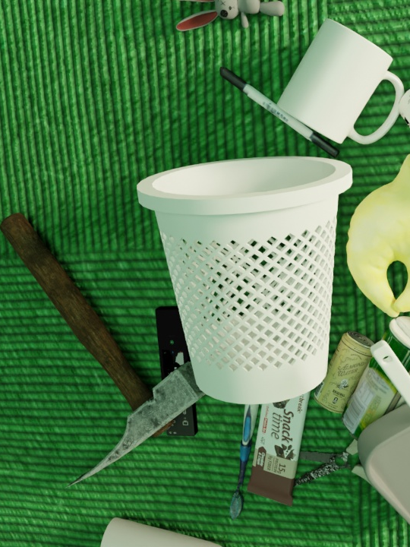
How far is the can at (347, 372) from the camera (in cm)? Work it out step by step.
Edges: (363, 335), (326, 409)
Actual size ≈ 8.7 cm
Apparent size = √((363 - 326)² + (409 - 335)²) = 83 px
Focal length ≈ 700 px
Distance = focal length · actual size / apparent size = 700 · 8.7 / 83 = 73.4 cm
